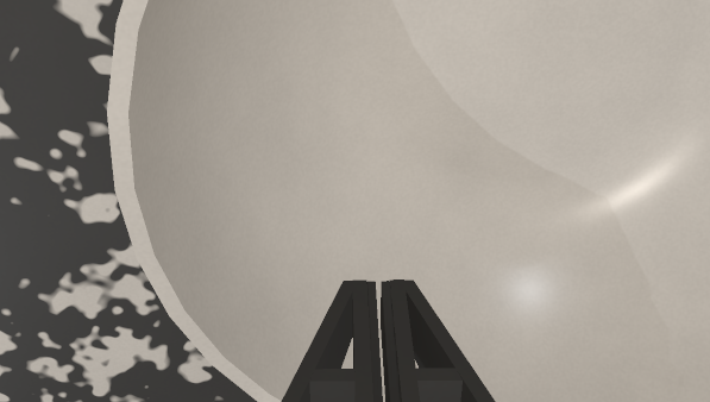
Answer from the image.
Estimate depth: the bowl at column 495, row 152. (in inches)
Somewhere near 6.9 inches.
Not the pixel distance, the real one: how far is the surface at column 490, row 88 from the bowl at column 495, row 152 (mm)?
It's about 16 millimeters.
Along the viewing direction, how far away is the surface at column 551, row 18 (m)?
Depth: 0.159 meters.
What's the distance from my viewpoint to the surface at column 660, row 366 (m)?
Looks like 0.179 meters.
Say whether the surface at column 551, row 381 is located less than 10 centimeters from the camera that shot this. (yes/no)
no
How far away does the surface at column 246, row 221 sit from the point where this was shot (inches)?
Estimated at 6.1 inches.
